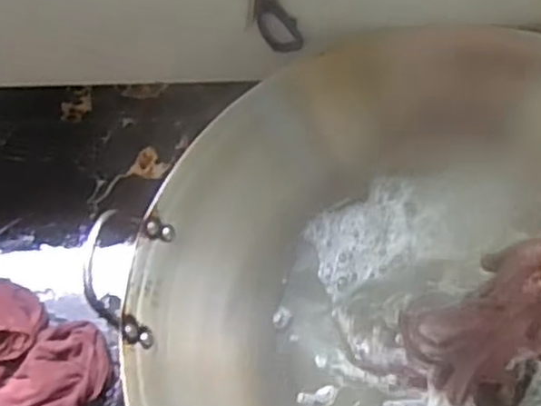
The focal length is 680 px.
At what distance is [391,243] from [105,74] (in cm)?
48.8

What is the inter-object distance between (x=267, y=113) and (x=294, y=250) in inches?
5.59

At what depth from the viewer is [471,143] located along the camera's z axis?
2.379 ft

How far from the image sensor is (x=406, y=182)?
28.82 inches

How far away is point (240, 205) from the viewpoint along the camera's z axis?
67.7 cm

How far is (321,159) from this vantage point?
71.7 centimetres

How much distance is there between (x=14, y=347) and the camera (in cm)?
69.8

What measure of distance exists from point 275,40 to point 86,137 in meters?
0.26

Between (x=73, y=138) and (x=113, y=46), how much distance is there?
0.660ft

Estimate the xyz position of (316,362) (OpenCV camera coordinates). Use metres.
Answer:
(0.046, 0.153, 0.660)

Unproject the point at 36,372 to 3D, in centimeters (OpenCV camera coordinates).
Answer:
(-21.9, 16.1, 68.5)

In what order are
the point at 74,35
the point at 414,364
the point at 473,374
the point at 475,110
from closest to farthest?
the point at 473,374, the point at 414,364, the point at 475,110, the point at 74,35

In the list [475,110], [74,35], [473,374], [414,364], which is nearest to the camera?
[473,374]

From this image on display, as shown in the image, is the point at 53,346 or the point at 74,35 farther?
the point at 74,35

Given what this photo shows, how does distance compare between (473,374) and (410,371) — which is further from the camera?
(410,371)

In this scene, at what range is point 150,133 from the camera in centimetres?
80.6

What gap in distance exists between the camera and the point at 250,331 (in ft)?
2.16

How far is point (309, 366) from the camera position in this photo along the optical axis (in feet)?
2.18

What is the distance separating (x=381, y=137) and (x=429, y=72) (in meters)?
0.09

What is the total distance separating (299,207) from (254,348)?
0.15 meters

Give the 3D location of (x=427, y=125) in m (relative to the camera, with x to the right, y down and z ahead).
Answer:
(0.174, -0.085, 0.729)

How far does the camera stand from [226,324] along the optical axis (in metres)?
0.65
